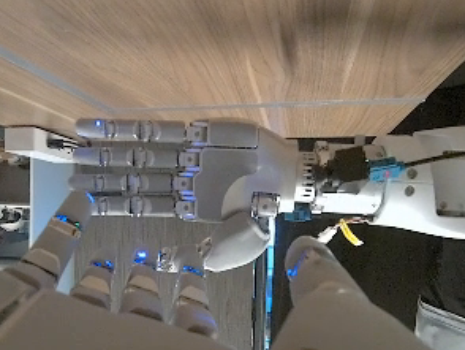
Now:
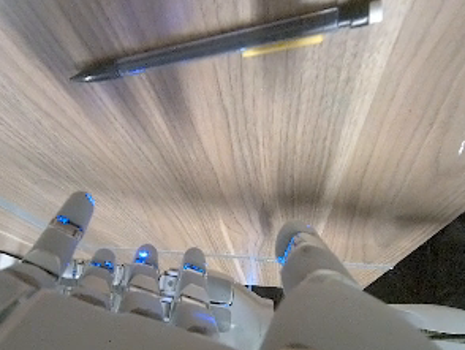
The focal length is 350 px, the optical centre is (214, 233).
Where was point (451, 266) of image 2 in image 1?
out of view
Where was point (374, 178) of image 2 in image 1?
out of view
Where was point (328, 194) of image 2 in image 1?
[362, 10]
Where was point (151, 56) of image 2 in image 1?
out of view
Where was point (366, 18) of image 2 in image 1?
out of view
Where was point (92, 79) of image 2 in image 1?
out of view
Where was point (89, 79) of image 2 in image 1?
out of view
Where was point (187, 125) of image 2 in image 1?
out of view
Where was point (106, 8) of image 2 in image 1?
out of view
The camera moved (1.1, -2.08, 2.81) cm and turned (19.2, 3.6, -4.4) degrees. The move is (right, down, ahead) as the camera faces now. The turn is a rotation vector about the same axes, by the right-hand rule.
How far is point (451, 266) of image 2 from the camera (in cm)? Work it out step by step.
Same point in image 1: out of view, so can't triangulate
Depth by eye ≈ 87.4 cm
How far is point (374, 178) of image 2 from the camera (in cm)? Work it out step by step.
Same point in image 1: out of view, so can't triangulate
Depth by eye ≈ 25.4 cm
